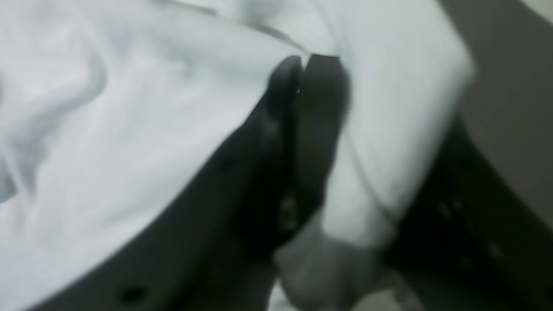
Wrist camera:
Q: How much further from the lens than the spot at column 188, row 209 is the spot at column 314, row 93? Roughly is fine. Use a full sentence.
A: The depth of the spot at column 314, row 93 minus the depth of the spot at column 188, row 209 comes out to 20 millimetres.
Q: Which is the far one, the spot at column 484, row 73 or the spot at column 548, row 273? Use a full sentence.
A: Of the spot at column 484, row 73 and the spot at column 548, row 273, the one sitting further away is the spot at column 484, row 73.
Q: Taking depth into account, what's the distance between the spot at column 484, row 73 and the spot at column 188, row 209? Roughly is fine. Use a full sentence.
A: As the crow flies, the spot at column 484, row 73 to the spot at column 188, row 209 is 84 millimetres.
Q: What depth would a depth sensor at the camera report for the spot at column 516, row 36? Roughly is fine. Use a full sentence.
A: The image puts the spot at column 516, row 36 at a depth of 114 millimetres.
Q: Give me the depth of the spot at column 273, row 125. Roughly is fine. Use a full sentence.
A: The distance from the camera to the spot at column 273, row 125 is 95 millimetres.
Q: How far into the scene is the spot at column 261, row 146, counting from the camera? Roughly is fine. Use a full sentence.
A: The estimated depth of the spot at column 261, row 146 from the camera is 90 millimetres.
